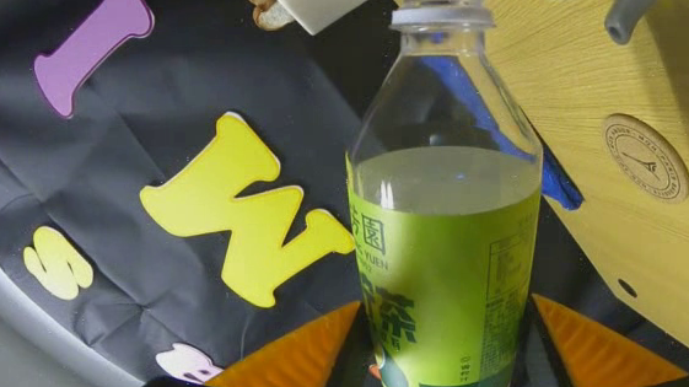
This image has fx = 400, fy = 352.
Query: Give the depth of the spot at column 533, row 306 relative to the camera. In cm, please.
Result: 12.3
Query: Does the spot at column 431, row 127 lie farther from the camera than the spot at column 323, row 55? Answer yes or no.
Result: no
Query: Could you check if the spot at column 241, row 36 is closer to the camera than 76 cm? Answer yes or no.
Result: yes
Query: Can you tell me whether the spot at column 200, row 364 or the spot at column 339, row 134 is closer to the camera?
Result: spot at column 339, row 134
Query: Depth reading at the spot at column 189, row 305? In cm, please.
Result: 77.6
